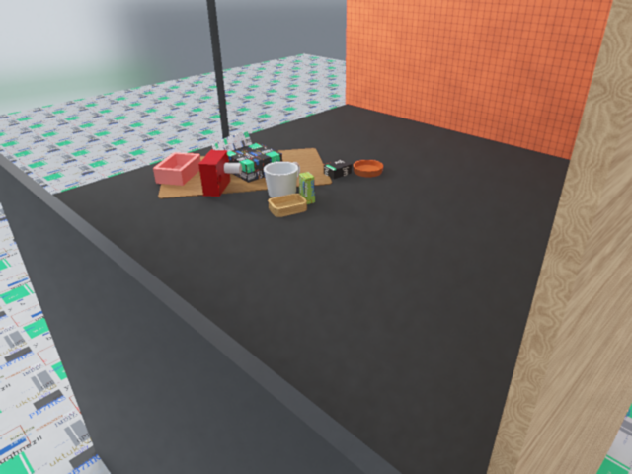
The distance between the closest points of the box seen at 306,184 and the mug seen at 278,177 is 12 millimetres.
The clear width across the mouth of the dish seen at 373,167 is 70 millimetres.
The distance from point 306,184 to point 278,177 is 65 millimetres.
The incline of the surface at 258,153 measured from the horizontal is 0°.
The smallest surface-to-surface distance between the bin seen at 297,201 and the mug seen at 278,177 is 12 millimetres.
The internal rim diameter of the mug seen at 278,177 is 70 millimetres.
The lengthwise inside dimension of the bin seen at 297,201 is 69 millimetres.
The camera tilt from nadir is 59°.
